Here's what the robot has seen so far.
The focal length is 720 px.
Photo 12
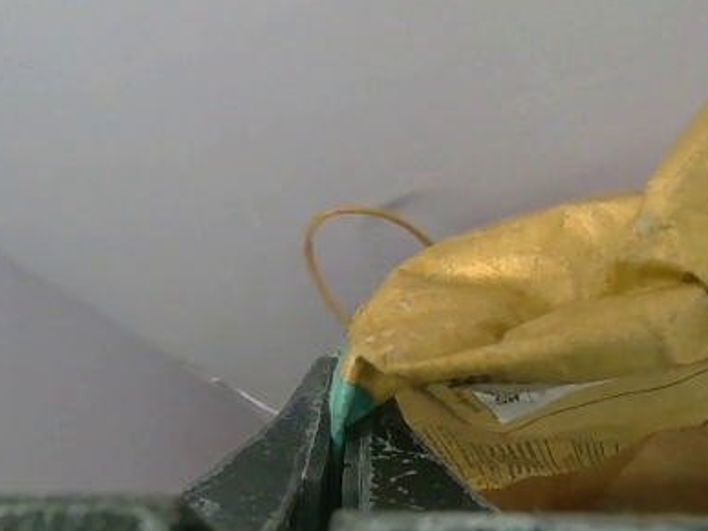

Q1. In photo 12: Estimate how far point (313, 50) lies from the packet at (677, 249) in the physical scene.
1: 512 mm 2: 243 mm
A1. 2

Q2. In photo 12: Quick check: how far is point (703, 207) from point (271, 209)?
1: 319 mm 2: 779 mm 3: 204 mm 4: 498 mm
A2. 1

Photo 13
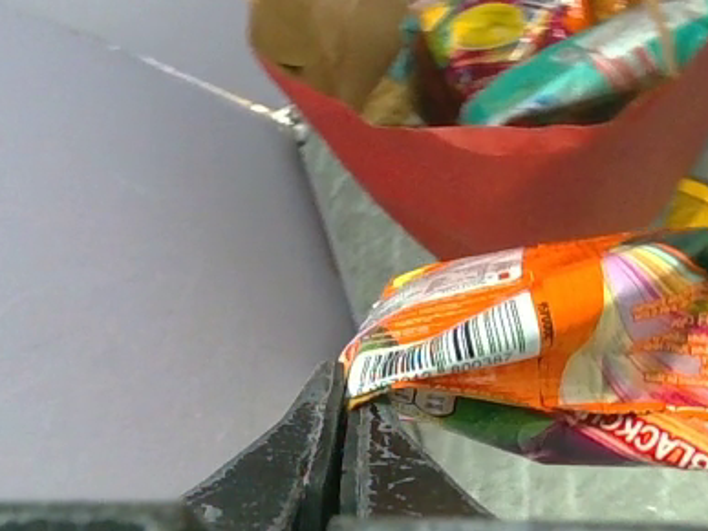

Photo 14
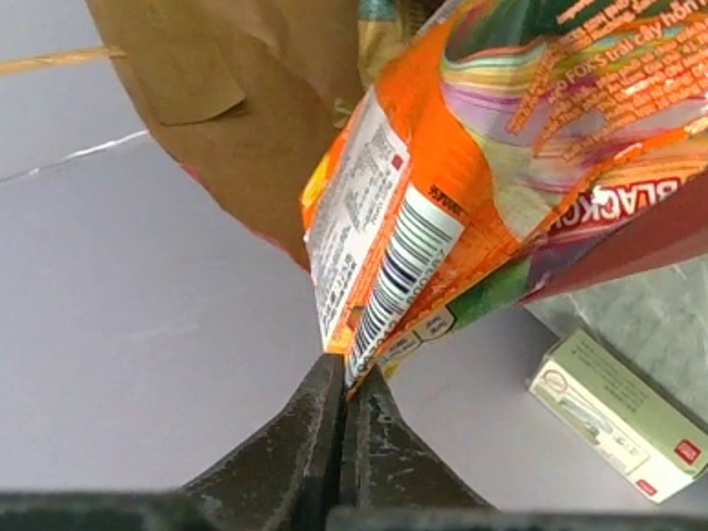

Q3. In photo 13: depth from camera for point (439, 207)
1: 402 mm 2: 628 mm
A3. 1

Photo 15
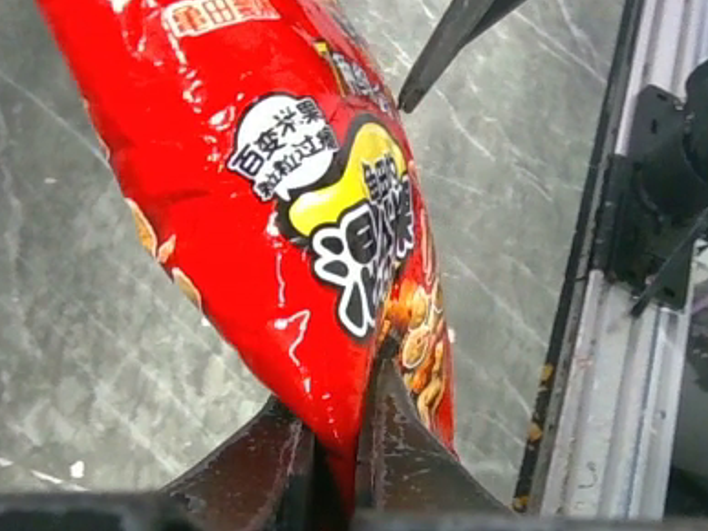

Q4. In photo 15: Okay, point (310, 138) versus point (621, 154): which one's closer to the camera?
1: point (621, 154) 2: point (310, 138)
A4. 2

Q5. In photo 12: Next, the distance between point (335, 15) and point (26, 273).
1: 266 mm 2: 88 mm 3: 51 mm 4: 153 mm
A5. 1

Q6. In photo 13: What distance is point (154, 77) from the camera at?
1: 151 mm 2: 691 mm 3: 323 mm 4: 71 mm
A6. 2

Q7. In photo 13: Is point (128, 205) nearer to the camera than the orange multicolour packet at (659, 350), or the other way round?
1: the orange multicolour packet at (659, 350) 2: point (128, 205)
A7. 1

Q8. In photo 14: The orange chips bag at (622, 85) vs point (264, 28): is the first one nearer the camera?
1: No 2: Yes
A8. 2

